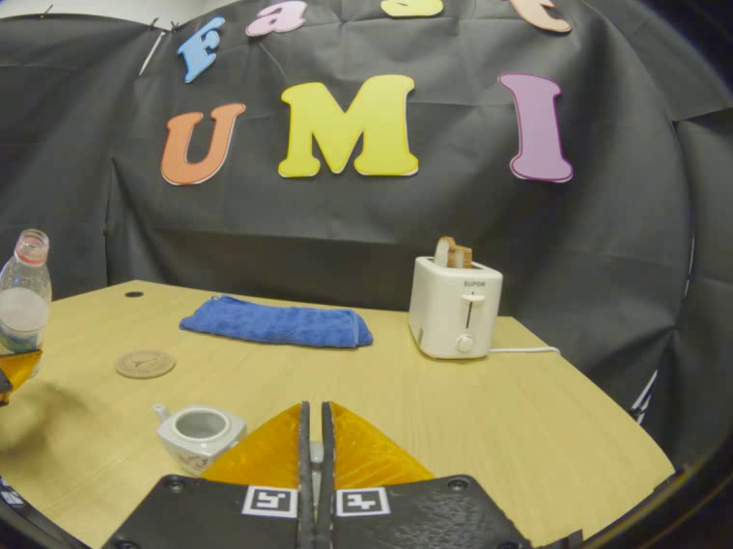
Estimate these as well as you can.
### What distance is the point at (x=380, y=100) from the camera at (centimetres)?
71.9

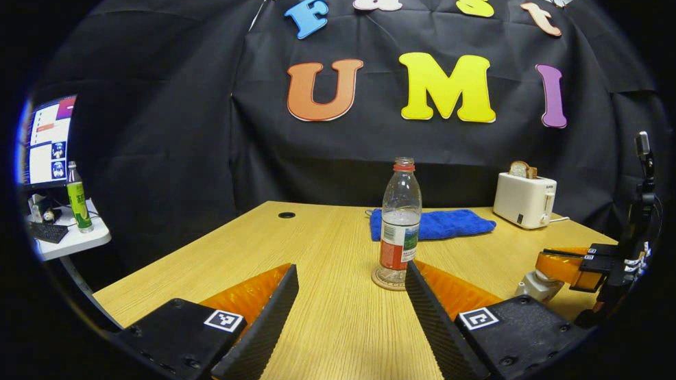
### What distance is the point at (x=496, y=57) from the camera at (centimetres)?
49.0

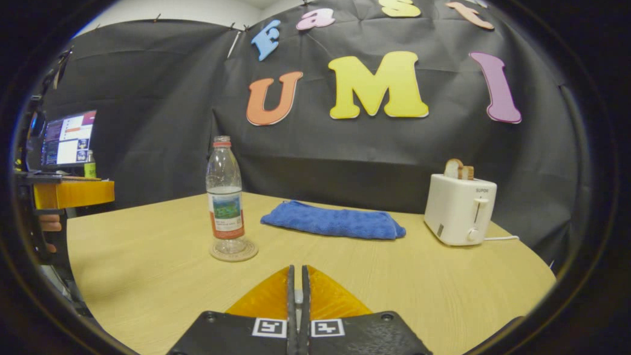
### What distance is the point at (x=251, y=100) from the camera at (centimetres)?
107.0

